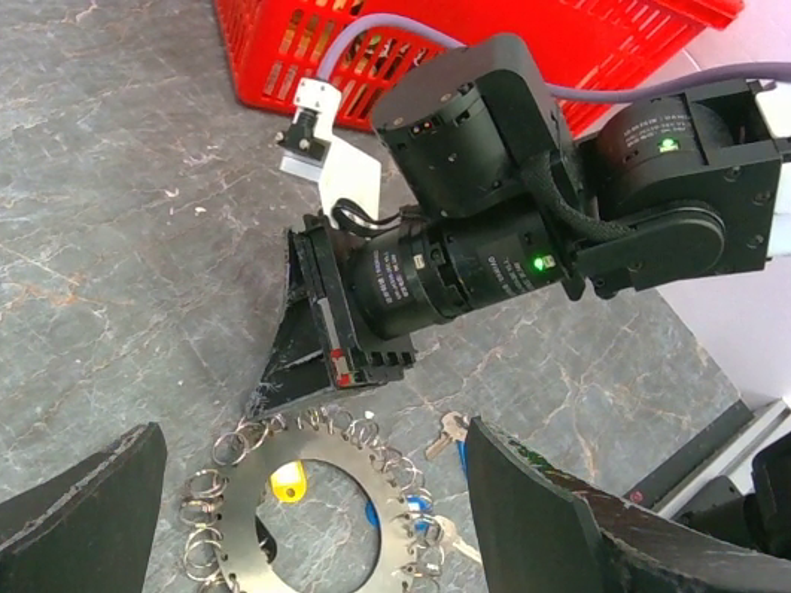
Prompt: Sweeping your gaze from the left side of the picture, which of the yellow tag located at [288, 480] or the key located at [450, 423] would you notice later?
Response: the key

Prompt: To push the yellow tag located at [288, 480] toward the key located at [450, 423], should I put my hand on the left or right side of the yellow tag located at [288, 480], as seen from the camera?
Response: left

